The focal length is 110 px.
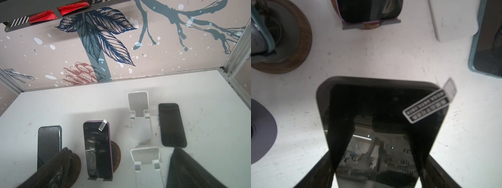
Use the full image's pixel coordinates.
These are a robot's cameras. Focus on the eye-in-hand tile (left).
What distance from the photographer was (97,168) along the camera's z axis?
281 mm

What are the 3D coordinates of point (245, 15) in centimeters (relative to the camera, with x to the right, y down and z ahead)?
(41.0, -25.3, 37.0)

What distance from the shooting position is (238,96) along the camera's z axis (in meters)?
0.405

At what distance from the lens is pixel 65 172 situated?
0.087 meters

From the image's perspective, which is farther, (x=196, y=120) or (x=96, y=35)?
(x=96, y=35)

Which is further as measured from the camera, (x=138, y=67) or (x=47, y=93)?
(x=47, y=93)

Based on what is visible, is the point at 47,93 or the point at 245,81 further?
the point at 47,93

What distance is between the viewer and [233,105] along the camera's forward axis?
37.5 centimetres

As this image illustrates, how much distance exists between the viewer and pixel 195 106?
39.7 centimetres

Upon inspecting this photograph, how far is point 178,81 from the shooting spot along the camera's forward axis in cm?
48.5

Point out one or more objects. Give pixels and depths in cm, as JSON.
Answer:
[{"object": "white stands", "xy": [145, 156], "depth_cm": 25.4}]

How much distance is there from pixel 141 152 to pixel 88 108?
31.9 cm

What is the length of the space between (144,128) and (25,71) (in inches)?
28.60

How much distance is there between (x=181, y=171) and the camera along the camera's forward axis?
8.2 centimetres

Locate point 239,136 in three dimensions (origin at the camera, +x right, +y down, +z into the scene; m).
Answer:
(0.328, 0.116, 0.316)

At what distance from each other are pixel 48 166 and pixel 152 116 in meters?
0.367

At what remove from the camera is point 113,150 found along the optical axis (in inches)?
13.37

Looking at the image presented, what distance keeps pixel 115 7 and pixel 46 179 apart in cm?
46.8
